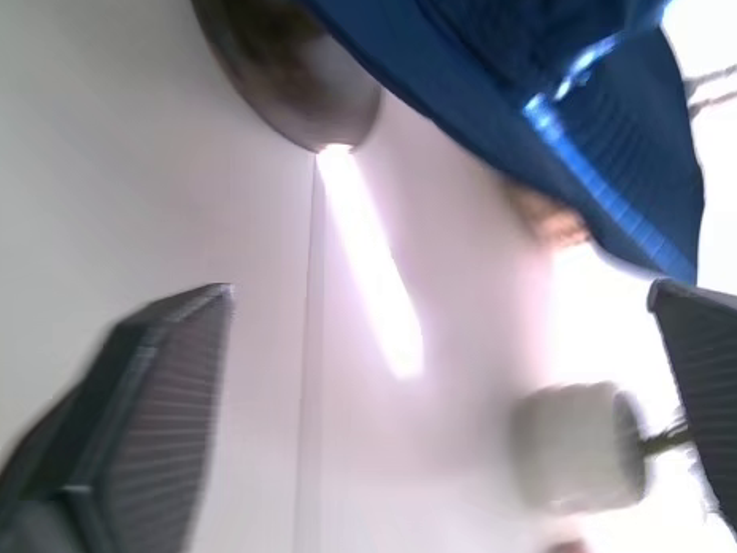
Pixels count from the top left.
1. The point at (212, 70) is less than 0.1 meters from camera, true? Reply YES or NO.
NO
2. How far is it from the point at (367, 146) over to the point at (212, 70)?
0.125 meters
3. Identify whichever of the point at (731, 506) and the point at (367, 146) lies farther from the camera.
the point at (367, 146)
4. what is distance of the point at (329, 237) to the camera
0.338 meters
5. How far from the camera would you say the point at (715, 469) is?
0.086 meters
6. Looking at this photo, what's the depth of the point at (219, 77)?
0.289 meters
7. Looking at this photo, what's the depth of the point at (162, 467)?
0.071 meters
